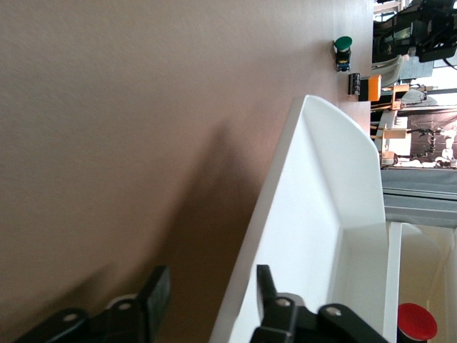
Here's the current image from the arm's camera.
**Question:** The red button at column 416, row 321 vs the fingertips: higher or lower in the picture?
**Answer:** In the picture, the red button at column 416, row 321 appears lower than the fingertips.

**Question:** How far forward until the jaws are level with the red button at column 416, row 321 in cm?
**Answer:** About 11.5 cm along the axis.

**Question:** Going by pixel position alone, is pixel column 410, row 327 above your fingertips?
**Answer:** No.

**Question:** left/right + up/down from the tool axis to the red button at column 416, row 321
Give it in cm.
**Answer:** Needs 20.5 cm right and 10.3 cm down to point at the red button at column 416, row 321.

